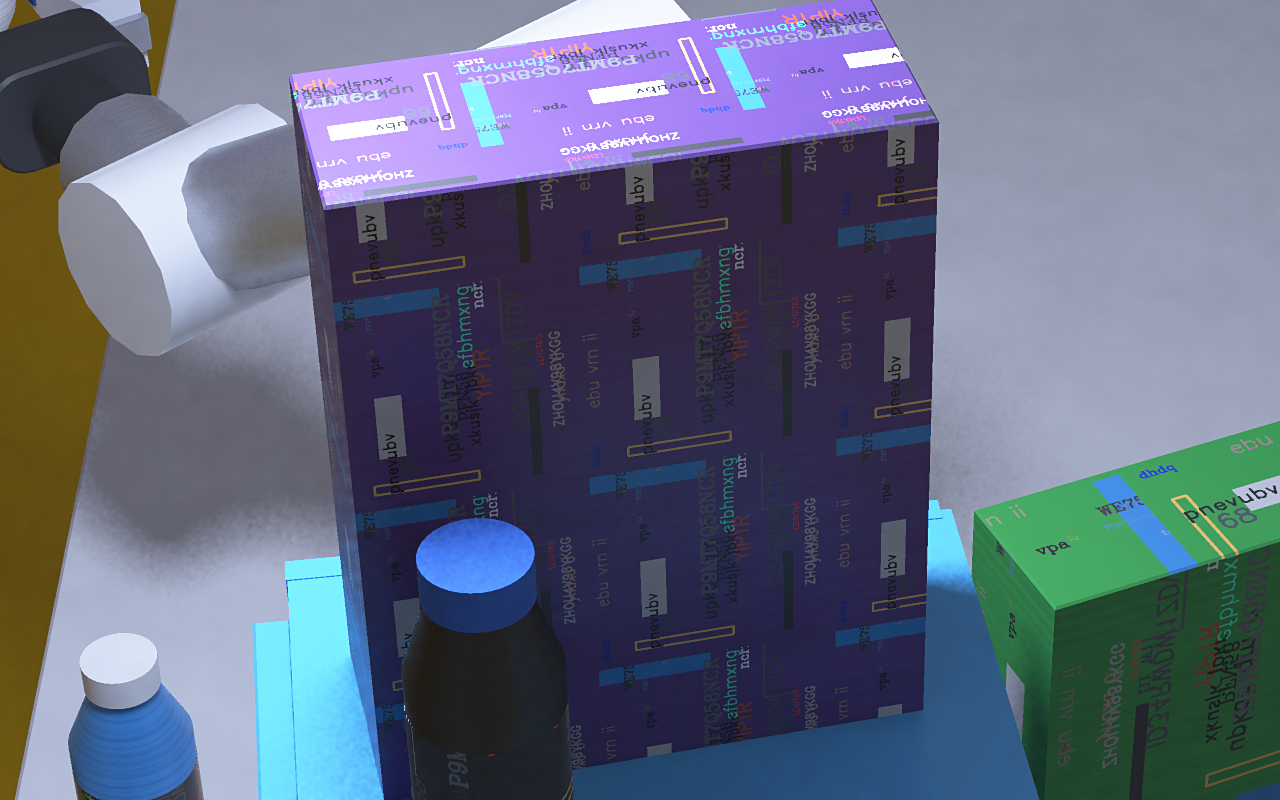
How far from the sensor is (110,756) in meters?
1.318

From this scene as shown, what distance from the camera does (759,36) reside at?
0.899 m

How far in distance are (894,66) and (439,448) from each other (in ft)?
0.510

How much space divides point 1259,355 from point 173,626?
550mm

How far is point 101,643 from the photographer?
1322 millimetres

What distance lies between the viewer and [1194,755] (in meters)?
1.138

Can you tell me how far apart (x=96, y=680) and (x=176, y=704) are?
0.042 metres

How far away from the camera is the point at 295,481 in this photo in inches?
63.67

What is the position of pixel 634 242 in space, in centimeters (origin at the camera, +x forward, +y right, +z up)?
(86.5, -0.1, 4.0)

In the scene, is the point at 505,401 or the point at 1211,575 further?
the point at 1211,575

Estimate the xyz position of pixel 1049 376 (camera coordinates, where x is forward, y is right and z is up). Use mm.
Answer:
(1667, 201, 12)

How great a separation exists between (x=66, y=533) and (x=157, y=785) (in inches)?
49.43

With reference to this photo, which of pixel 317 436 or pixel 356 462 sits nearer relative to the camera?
pixel 356 462

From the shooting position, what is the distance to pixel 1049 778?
1.115 m

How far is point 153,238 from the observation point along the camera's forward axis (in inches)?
52.31

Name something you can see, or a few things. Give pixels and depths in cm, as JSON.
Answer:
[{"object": "box", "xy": [639, 361], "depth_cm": 88.7}]

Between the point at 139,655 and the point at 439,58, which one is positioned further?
the point at 139,655

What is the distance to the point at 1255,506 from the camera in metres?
1.109
